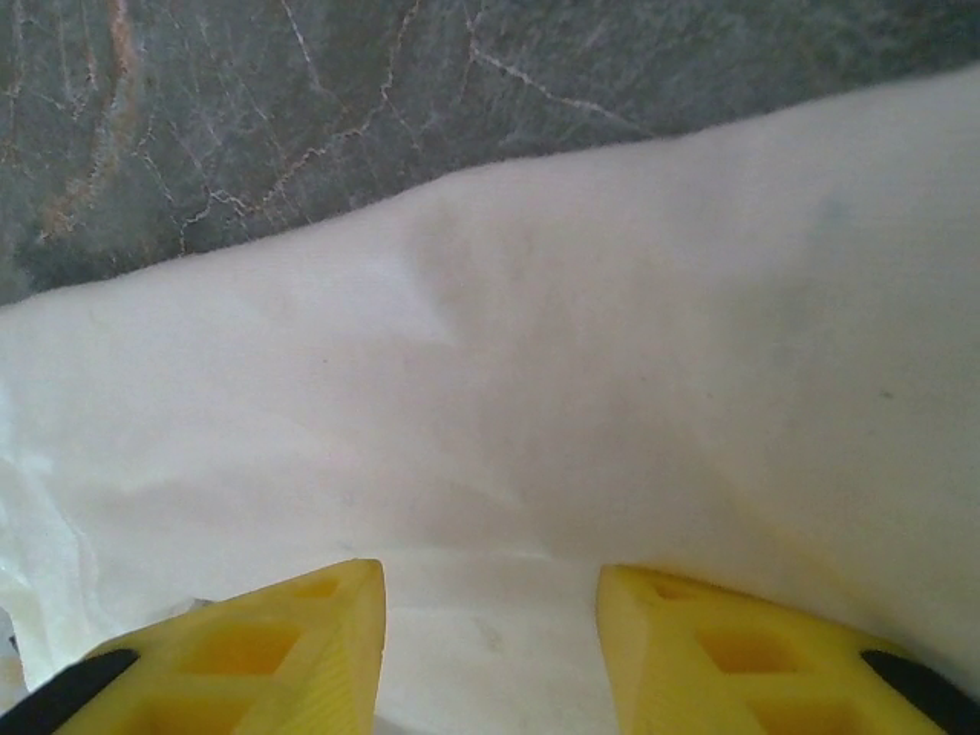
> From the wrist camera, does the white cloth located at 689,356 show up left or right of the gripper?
right
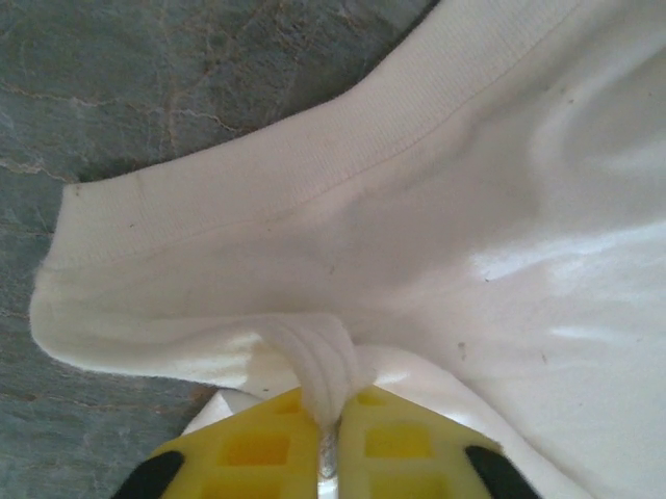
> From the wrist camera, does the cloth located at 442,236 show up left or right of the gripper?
right
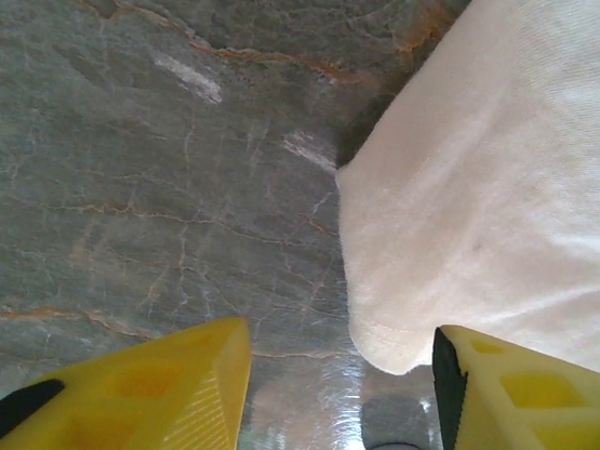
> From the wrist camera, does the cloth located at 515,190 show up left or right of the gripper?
right
